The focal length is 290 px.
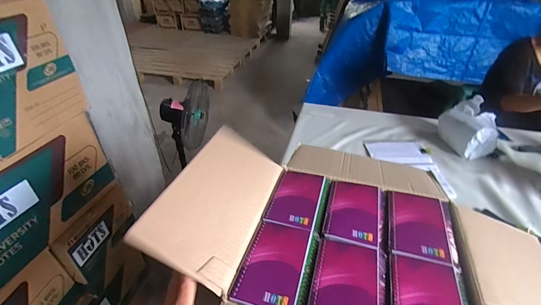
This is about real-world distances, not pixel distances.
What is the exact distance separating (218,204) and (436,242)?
0.33 meters

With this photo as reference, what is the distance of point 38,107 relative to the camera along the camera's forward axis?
73.6 cm

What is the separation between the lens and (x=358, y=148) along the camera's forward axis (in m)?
1.15

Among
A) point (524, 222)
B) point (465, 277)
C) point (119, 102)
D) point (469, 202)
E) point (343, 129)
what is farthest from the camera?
point (343, 129)

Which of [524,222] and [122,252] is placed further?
[122,252]

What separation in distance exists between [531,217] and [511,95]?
2.591 feet

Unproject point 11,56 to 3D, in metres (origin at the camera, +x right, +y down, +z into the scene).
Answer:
(-0.599, -0.223, 0.662)

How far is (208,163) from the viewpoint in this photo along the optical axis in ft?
1.56

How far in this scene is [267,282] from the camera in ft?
1.23

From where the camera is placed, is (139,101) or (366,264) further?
(139,101)

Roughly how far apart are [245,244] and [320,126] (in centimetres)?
103.2

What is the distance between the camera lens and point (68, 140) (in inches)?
33.56

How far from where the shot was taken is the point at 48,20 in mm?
730

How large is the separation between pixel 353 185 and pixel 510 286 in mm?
252

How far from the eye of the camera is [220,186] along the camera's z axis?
463 mm

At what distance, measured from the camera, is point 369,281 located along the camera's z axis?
370 millimetres

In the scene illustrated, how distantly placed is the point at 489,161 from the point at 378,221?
99.1cm

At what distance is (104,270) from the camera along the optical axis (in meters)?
1.08

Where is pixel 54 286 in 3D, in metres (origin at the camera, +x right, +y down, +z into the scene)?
(-0.689, 0.427, 0.912)

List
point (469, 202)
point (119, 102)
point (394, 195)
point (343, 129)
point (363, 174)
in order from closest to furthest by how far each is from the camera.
point (394, 195) < point (363, 174) < point (469, 202) < point (119, 102) < point (343, 129)

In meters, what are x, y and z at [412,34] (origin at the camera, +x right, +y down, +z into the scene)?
(1.224, -1.010, 2.458)

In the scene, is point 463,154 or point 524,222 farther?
point 463,154

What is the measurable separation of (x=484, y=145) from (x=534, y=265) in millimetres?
853
